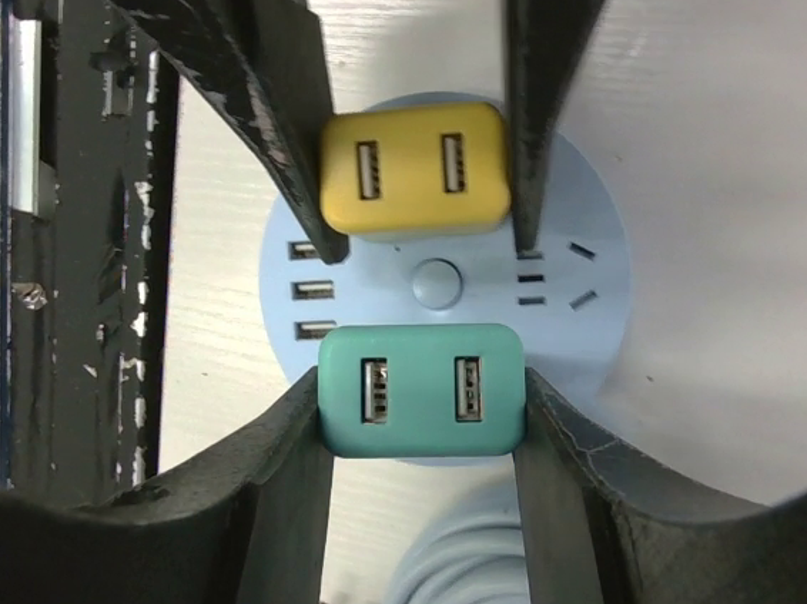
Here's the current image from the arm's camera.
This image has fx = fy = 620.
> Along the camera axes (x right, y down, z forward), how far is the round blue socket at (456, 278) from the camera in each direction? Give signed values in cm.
[0.8, -0.8, 17.5]
